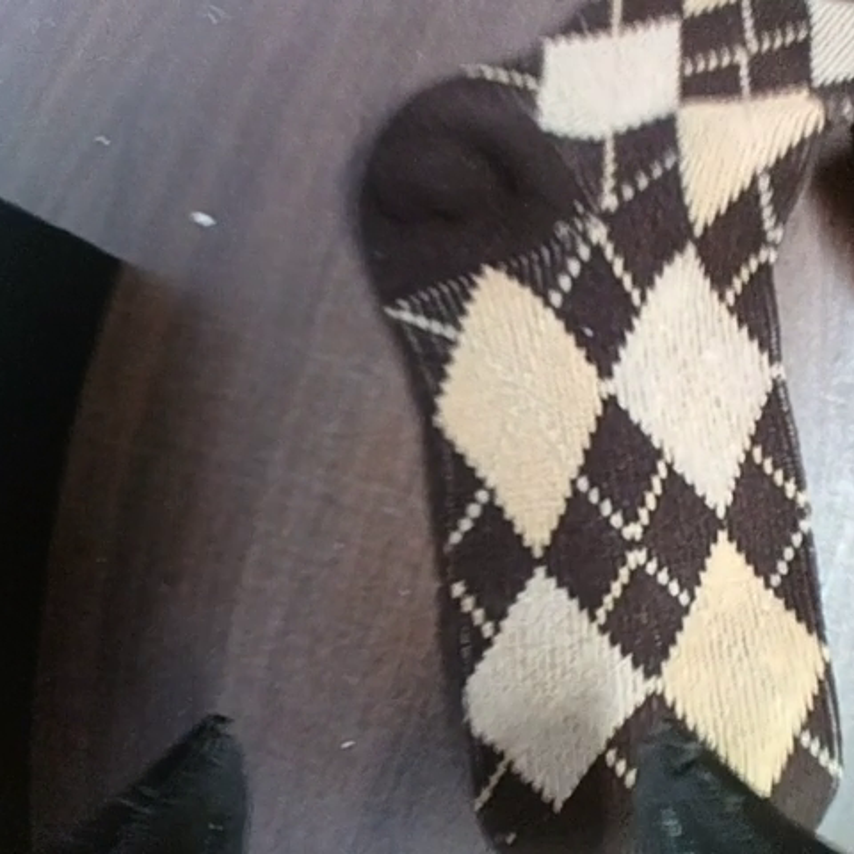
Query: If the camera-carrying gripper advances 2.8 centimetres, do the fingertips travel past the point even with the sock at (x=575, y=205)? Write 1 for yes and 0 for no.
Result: 0
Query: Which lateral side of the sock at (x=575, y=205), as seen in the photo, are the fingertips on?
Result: Left
